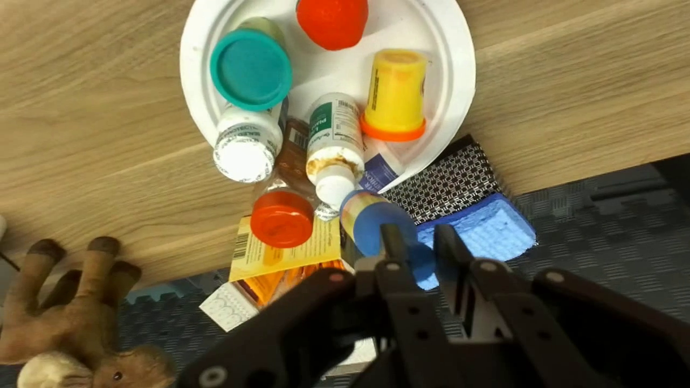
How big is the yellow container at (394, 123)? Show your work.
Physical size ≈ 6.6 cm
Endpoints: (392, 141), (394, 49)
Apparent size = √((394 − 392)² + (141 − 49)²) = 92 px
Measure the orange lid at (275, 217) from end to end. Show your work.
Physical size ≈ 4.3 cm
Endpoints: (252, 213), (312, 225)
Apparent size = √((312 − 252)² + (225 − 213)²) = 61 px
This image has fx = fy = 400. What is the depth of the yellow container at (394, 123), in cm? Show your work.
Distance = focal length × physical size / apparent size = 400 × 6.6 / 92 = 28.7 cm
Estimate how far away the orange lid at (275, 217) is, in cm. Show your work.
Distance = focal length × physical size / apparent size = 400 × 4.3 / 61 = 28.2 cm
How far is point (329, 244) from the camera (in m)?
0.360
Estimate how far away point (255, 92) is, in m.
0.259
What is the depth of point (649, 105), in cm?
33.9
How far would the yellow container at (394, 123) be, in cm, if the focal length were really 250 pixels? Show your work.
Distance = focal length × physical size / apparent size = 250 × 6.6 / 92 = 17.9 cm
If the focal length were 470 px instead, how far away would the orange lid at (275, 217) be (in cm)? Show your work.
Distance = focal length × physical size / apparent size = 470 × 4.3 / 61 = 33.1 cm
